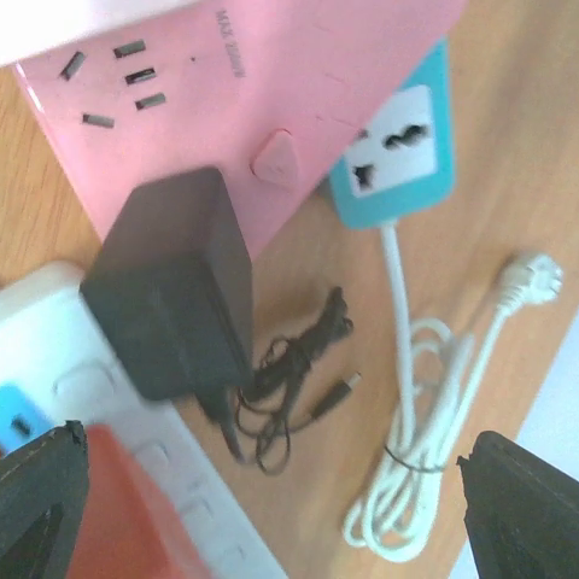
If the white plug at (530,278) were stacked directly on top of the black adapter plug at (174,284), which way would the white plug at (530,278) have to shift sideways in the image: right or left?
Left.
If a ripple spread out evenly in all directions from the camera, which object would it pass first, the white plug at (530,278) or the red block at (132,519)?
The red block.
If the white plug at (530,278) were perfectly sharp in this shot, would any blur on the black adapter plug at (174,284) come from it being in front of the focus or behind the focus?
In front of the focus.
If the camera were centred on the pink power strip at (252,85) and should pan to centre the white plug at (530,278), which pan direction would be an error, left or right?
Left.
